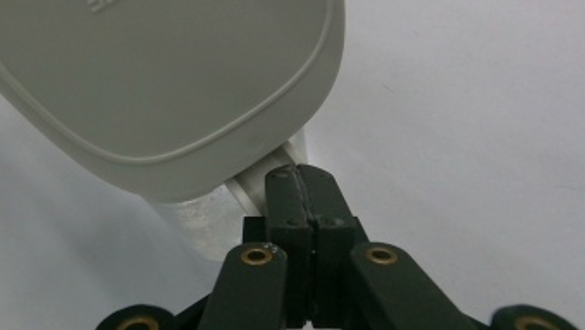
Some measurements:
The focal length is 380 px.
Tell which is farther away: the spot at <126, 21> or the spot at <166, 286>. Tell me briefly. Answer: The spot at <166, 286> is the farther one.
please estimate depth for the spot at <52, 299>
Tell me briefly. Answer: It's about 18.5 cm away.
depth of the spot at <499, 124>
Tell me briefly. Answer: Depth: 21.2 cm.
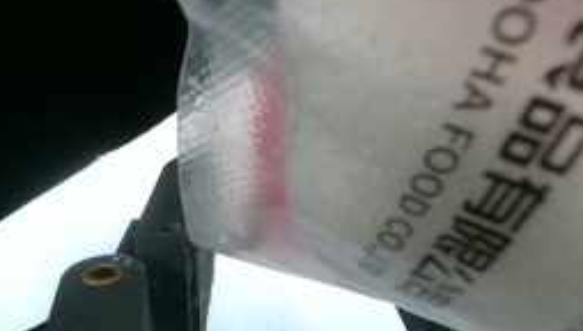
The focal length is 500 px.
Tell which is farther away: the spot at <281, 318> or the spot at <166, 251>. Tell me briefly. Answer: The spot at <281, 318> is the farther one.
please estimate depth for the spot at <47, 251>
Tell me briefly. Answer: It's about 34.3 cm away.
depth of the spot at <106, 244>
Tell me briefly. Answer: Depth: 33.6 cm.
